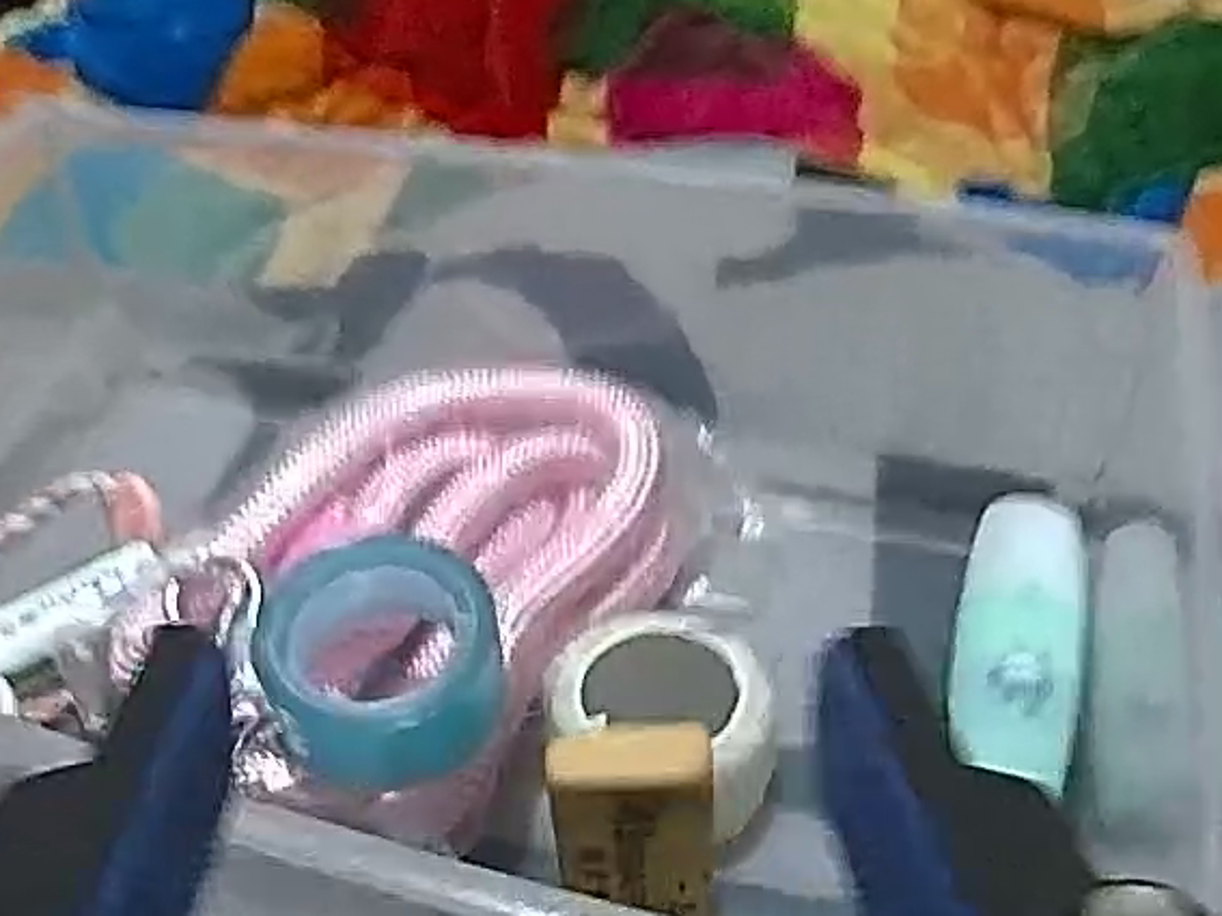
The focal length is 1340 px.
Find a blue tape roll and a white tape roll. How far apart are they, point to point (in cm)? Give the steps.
Blue tape roll: pixel (380, 591), depth ~ 20.9 cm
White tape roll: pixel (643, 669), depth ~ 22.0 cm
Offset in the image plane ~ 4.6 cm
Depth offset = 22.0 - 20.9 = 1.1 cm
Distance = sqrt(offset in the image plane**2 + depth offset**2) = sqrt(4.6**2 + 1.1**2) = 4.7 cm
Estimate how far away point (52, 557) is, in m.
0.29
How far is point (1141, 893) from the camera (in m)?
0.07
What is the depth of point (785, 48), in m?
0.72
